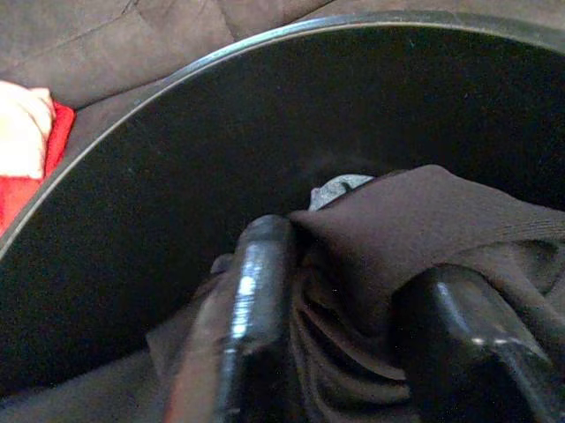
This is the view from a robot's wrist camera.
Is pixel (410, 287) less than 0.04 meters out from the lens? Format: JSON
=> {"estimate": false}
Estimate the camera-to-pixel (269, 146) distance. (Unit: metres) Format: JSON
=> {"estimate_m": 0.24}
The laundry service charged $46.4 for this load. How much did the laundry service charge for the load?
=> It charged $46.4.
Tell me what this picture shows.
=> It shows a gripper's black fingers reaching into a round black container with dark fabric inside.
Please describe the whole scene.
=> A large, round, black container holds crumpled dark fabric, with a bit of grey material showing among it. Two shiny black gripper fingers reach in from the bottom of the view. Behind the container is a brown, couch-like surface, with red and whitish fabric at the left edge.
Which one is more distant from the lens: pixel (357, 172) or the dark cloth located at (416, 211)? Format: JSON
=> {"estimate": "pixel (357, 172)"}
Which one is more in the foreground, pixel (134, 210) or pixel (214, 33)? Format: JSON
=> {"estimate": "pixel (134, 210)"}
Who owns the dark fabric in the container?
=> The photo can't tell me who owns it.
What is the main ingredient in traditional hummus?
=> Chickpeas
